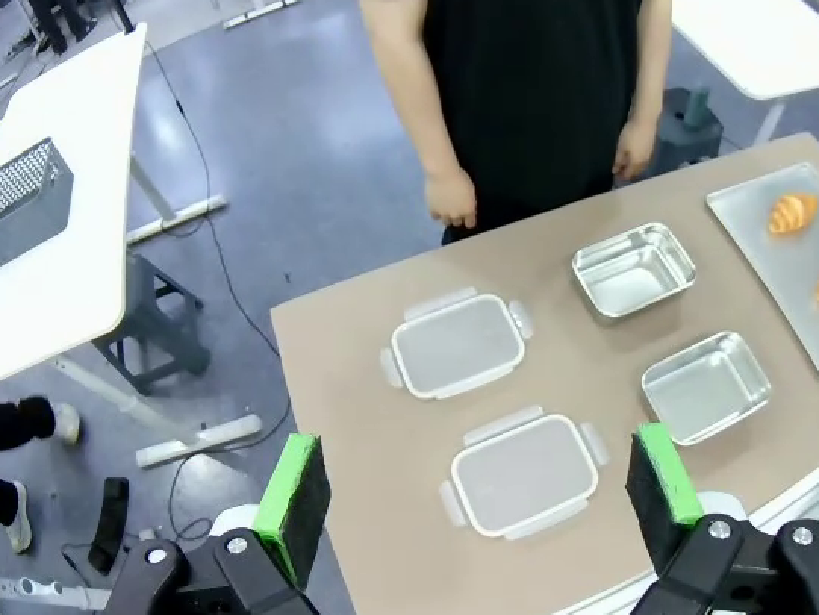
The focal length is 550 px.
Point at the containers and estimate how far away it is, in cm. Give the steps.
Location: (633, 268)
Edge pixels: (618, 235), (650, 304)
Size in pixels = sqrt((650 - 618)**2 + (304 - 235)**2) = 76 px
True size ~ 12.4 cm
Distance = focal length * true size / size in pixels = 550 * 12.4 / 76 = 89.7 cm
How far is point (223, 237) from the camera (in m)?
2.062
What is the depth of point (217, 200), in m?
2.118
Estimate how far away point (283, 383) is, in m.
1.748
